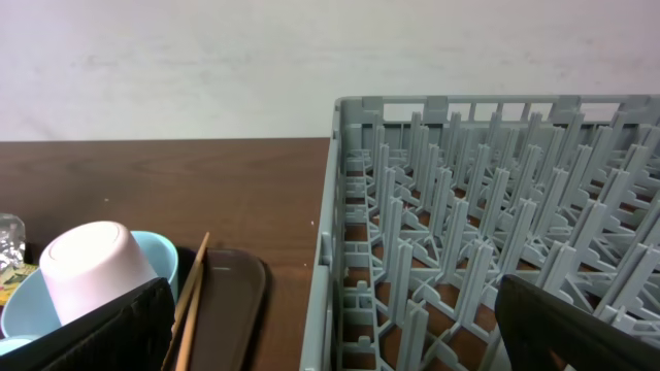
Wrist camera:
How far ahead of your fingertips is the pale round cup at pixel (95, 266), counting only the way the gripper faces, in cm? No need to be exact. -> 11 centimetres.
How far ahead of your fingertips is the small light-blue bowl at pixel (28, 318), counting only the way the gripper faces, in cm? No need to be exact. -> 11 centimetres.
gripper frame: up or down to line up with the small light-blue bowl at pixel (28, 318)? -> Down.
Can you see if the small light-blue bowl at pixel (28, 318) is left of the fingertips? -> Yes.
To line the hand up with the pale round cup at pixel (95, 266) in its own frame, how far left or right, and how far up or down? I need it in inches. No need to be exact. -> 6 inches left; 3 inches down.
